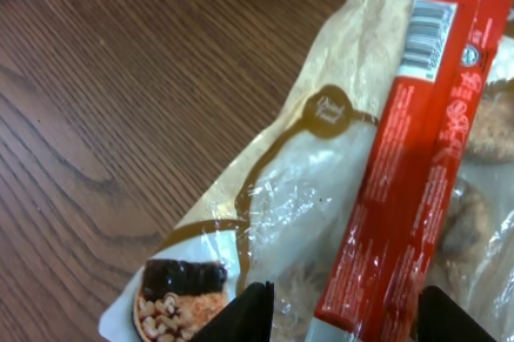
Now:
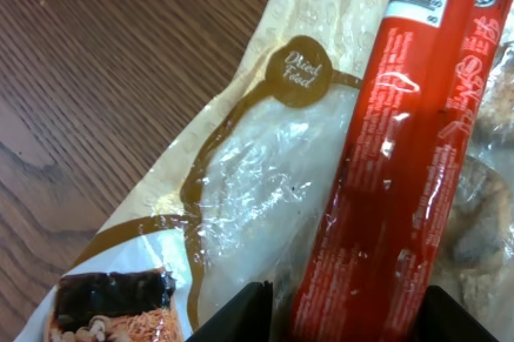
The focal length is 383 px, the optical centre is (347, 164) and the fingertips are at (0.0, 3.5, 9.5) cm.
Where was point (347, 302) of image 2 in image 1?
[363, 284]
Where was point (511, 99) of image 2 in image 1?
[488, 127]
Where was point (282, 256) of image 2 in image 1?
[310, 252]
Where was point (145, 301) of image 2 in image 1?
[204, 285]
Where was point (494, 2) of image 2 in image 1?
[476, 61]
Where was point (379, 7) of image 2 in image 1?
[385, 62]
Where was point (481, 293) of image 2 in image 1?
[463, 277]
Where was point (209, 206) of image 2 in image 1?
[256, 213]
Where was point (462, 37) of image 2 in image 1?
[451, 87]
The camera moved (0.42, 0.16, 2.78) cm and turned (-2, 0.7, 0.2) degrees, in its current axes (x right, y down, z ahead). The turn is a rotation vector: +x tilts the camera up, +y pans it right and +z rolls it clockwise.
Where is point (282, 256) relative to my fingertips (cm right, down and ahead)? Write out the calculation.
Match in image 1: (310, 252)
Lens distortion: small
Without the rotation = (310, 252) rotated by (2, -0.7, -0.2) degrees = (306, 238)
Disparity in x = 306 - 282 = 24 px
Pixels from centre = 306 - 347 = -41 px
Depth = (focal length × move right - pixels from centre × move ahead) / disparity = (383 × 0.42 - (-41) × 2.78) / 24 = (160.86 - (-113.98)) / 24 = 274.84 / 24 = 11.5 cm
Right of the camera = (x - centre x) × depth / focal length = (282 - 347) × 11.5 / 383 = -2.0 cm
Down from the camera = (y - centre y) × depth / focal length = (256 - 164) × 11.5 / 383 = 2.8 cm
Offset = (right, down, depth) - fingertips = (-2.0, 2.8, 11.5) - (0.0, 3.5, 9.5) = (-2.0, -0.7, 2.0) cm
If I closed now, would that point be between the fingertips? no
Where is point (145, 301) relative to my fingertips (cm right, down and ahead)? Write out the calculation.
Match in image 1: (204, 285)
Lens distortion: small
Without the rotation = (204, 285) rotated by (2, -0.7, -0.2) degrees = (201, 271)
Disparity in x = 201 - 145 = 56 px
Pixels from centre = 201 - 347 = -146 px
Depth = (focal length × move right - pixels from centre × move ahead) / disparity = (383 × 0.42 - (-146) × 2.78) / 56 = (160.86 - (-405.88)) / 56 = 566.74 / 56 = 10.1 cm
Right of the camera = (x - centre x) × depth / focal length = (145 - 347) × 10.1 / 383 = -5.3 cm
Down from the camera = (y - centre y) × depth / focal length = (301 - 164) × 10.1 / 383 = 3.6 cm
Offset = (right, down, depth) - fingertips = (-5.3, 3.6, 10.1) - (0.0, 3.5, 9.5) = (-5.3, 0.1, 0.6) cm
If I closed now, would that point be between the fingertips? no
